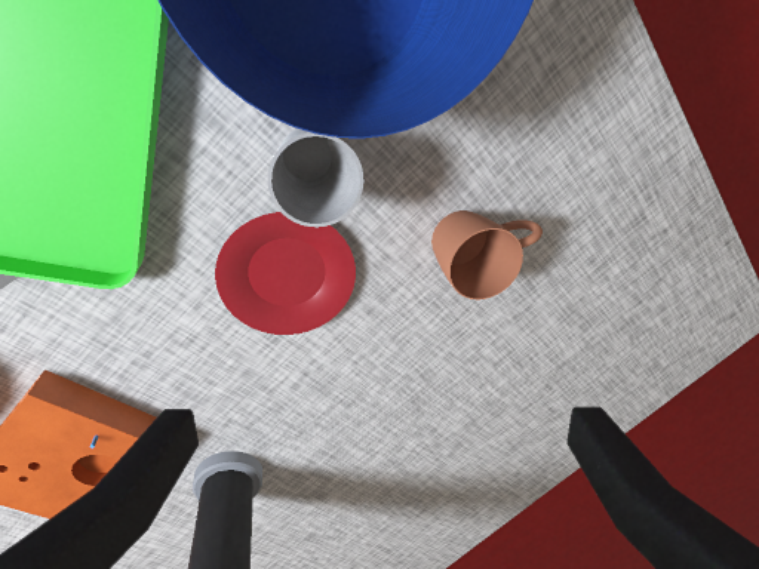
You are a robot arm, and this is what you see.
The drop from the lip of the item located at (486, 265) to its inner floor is 7.2 cm.
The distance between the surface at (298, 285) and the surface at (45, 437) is 31.6 cm.
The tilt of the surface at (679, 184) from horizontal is 0°.
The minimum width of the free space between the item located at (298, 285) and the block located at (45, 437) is 17.8 cm.
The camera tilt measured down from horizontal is 59°.
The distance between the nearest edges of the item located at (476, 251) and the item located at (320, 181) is 12.1 cm.
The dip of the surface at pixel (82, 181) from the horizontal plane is 0°.
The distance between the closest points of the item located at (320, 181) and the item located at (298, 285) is 2.6 cm.
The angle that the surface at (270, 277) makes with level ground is 0°.
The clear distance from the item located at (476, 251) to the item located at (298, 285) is 9.0 cm.
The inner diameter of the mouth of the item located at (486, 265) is 7.8 cm.
